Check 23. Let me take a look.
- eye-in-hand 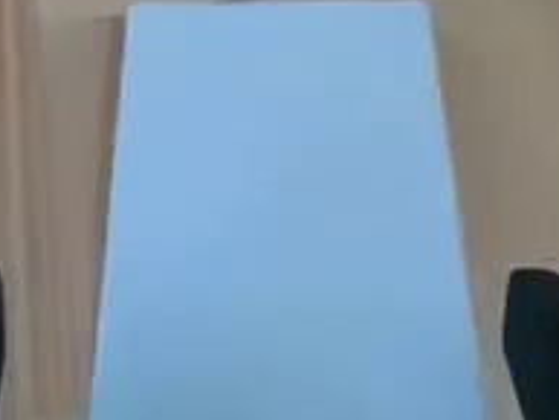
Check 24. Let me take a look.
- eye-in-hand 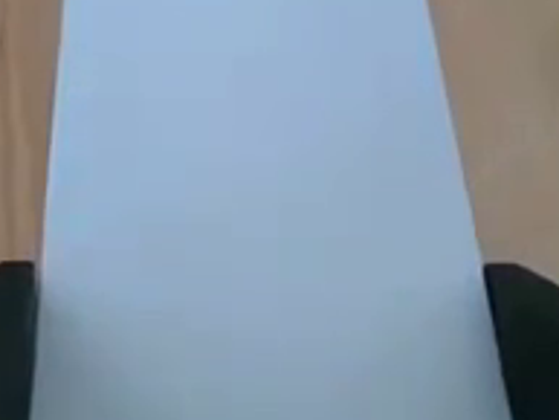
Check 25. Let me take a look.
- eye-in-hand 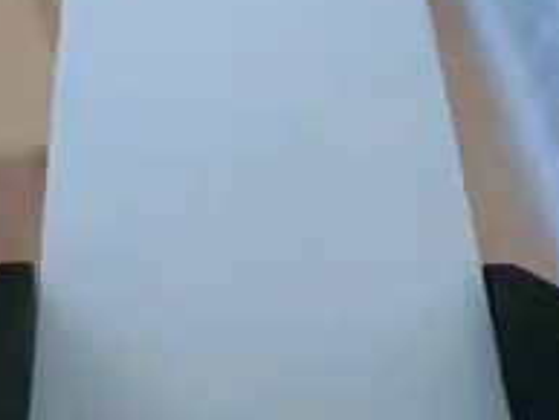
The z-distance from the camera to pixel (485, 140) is 24.4 centimetres.
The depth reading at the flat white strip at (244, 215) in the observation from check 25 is 10.3 centimetres.
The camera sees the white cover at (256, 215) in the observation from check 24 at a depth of 10.3 centimetres.
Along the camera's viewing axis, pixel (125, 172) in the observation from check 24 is 10.4 centimetres out.
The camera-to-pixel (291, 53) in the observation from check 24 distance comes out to 11.6 centimetres.
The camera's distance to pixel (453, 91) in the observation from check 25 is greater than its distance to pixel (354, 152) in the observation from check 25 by 13.9 centimetres.
